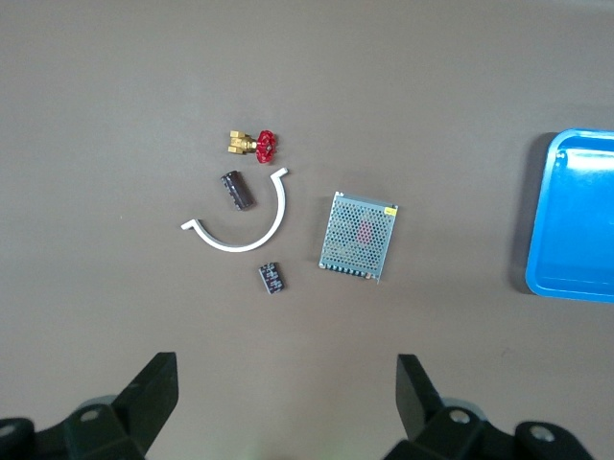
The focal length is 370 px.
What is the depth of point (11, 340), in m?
0.687
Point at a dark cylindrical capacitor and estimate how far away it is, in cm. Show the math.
Pixel: (233, 181)
Opposite edges: (228, 172), (247, 207)
Apparent size = √((247 − 228)² + (207 − 172)²) = 40 px
Physical size ≈ 6.3 cm
Depth = focal length × physical size / apparent size = 370 × 6.3 / 40 = 58.3 cm
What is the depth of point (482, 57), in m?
0.575
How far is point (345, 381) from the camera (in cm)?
66.5
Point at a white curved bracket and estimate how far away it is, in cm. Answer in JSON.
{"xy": [275, 176], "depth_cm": 59.5}
